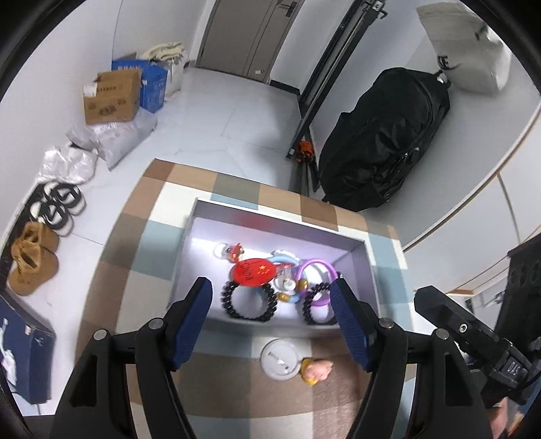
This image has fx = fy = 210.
Which sits further from the lens, the surface at column 403, row 176 or the surface at column 259, row 127?
Options: the surface at column 403, row 176 | the surface at column 259, row 127
the surface at column 259, row 127
Which sits further from the lens, the surface at column 324, row 96 or the surface at column 108, row 146?
Options: the surface at column 324, row 96 | the surface at column 108, row 146
the surface at column 324, row 96
Which sits further from the lens, the surface at column 308, row 94 or the surface at column 170, row 124?
Options: the surface at column 170, row 124 | the surface at column 308, row 94
the surface at column 308, row 94
How far is the surface at column 403, row 324 from where the picture was taken?
Options: 242 millimetres | 144 millimetres | 409 millimetres
242 millimetres
In the actual world, the surface at column 403, row 176 is how far from the surface at column 170, row 124?
Options: 2320 millimetres | 1147 millimetres | 567 millimetres
1147 millimetres
